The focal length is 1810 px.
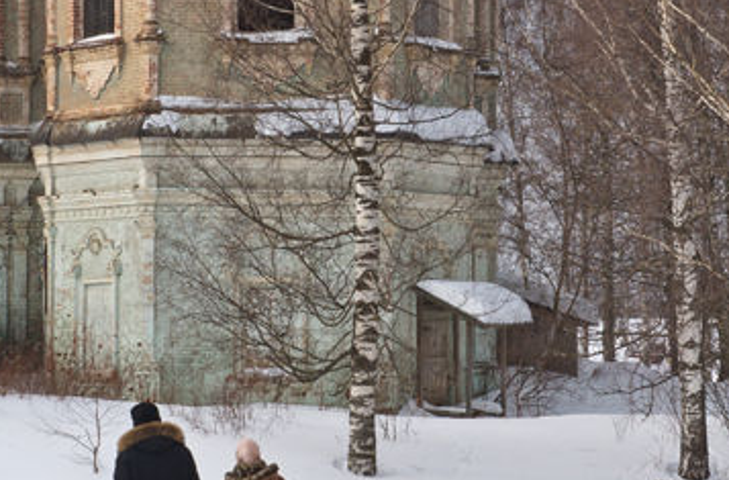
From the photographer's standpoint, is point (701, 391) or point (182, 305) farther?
point (182, 305)

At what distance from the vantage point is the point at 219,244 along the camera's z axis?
2639 cm

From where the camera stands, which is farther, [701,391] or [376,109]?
[376,109]

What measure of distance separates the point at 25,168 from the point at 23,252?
1.45 metres

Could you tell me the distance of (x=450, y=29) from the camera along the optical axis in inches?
1113

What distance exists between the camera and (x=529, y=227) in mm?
45371

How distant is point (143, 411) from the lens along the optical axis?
460 inches

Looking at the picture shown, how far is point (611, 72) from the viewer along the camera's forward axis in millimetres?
31127

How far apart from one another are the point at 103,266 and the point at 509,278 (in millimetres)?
16683

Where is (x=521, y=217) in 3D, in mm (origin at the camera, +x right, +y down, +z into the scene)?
(3647, -526, 42489)

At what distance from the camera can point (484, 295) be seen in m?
27.4

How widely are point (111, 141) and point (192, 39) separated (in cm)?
195

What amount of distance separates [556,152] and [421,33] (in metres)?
13.4

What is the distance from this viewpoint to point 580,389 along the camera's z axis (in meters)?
35.7

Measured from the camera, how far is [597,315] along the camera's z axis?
4612cm

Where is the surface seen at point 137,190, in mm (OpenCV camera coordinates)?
(-3345, -723, 26617)

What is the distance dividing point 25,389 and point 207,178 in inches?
157

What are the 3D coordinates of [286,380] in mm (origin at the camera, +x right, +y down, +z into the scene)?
(-1100, 1993, 25680)

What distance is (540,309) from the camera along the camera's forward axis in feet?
123

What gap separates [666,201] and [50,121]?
10.00 m
